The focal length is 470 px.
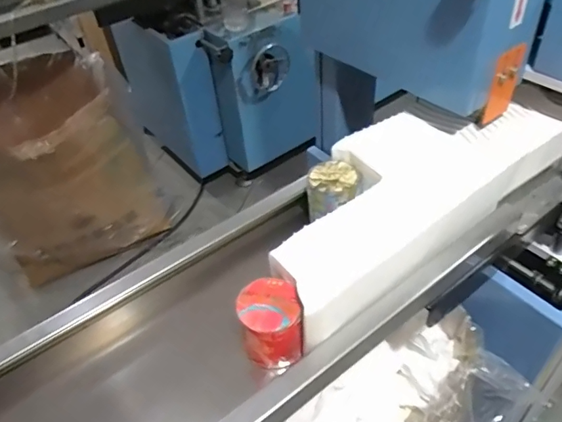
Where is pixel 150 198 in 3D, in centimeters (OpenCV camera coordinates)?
(-49.8, -4.9, 180.5)

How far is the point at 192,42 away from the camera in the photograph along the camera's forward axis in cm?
176.1

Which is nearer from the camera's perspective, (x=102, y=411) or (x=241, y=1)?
(x=102, y=411)

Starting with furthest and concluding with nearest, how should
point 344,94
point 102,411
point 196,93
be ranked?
point 196,93 > point 344,94 > point 102,411

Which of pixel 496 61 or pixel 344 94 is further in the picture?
pixel 344 94

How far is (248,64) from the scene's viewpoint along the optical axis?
1.772 metres

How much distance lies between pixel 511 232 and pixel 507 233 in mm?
20

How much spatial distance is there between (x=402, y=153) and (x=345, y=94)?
0.313m

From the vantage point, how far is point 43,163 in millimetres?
1483

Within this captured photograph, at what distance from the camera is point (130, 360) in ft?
2.249

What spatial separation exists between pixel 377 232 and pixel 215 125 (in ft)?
4.965

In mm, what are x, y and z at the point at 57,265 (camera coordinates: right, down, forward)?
(-860, 208, 1816)

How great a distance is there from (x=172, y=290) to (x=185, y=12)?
139.1 centimetres

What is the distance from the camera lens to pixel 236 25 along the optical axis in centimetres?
176.8

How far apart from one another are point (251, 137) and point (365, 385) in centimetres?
132.7

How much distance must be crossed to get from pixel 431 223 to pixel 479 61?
0.822 ft

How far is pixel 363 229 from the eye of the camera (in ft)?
2.157

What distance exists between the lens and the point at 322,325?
59.2cm

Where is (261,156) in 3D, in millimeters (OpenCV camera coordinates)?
(-87, -245, 2110)

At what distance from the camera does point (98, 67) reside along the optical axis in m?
1.863

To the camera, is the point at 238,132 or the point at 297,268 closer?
the point at 297,268

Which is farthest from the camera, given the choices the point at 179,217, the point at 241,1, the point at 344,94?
the point at 179,217

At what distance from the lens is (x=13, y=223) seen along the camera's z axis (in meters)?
1.578
